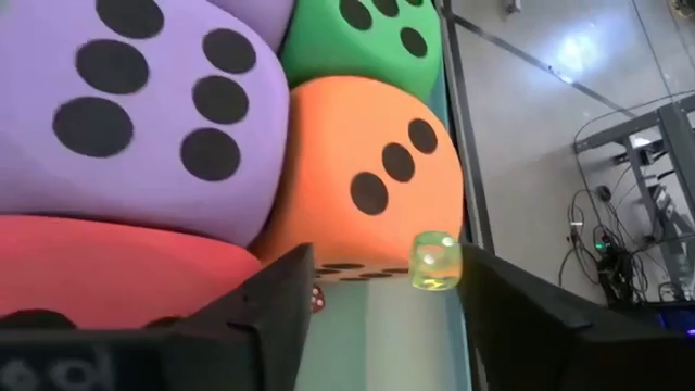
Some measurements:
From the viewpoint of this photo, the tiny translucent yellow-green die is 10 cm away.
